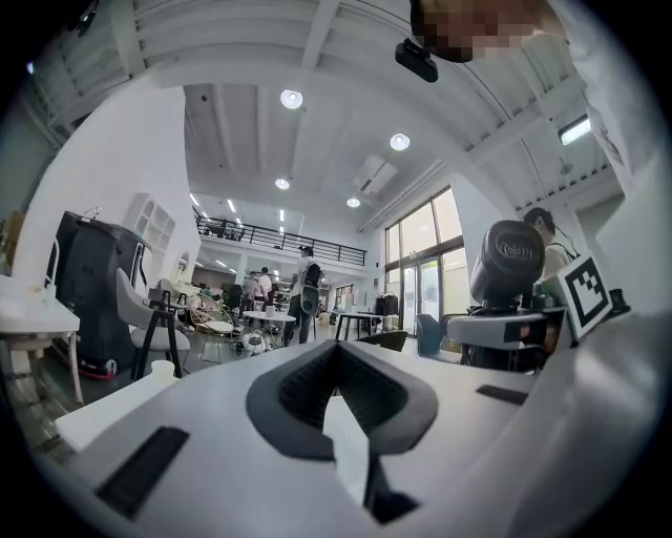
Q1. Work out how far the spot at pixel (322, 178) is from the camera's viewpoint.
A1. 5.11 m

Q2. Distance of the spot at pixel (417, 225) relative to the spot at pixel (240, 325)?
A2. 5.71 m

Q3. camera to the spot at pixel (272, 240) distance pls
A3. 5.74 m

Q4. Estimate how far from the lens the spot at pixel (382, 227) is.
A4. 6.15 m

Q5. Say the depth of the spot at pixel (417, 225).
A5. 4.70 m

Q6. Which is the more faraway one, the spot at pixel (240, 325) or the spot at pixel (380, 280)?
A6. the spot at pixel (380, 280)

Q7. Any idea how far the spot at pixel (322, 178) is from the spot at pixel (196, 195)?
A7. 5.33 m

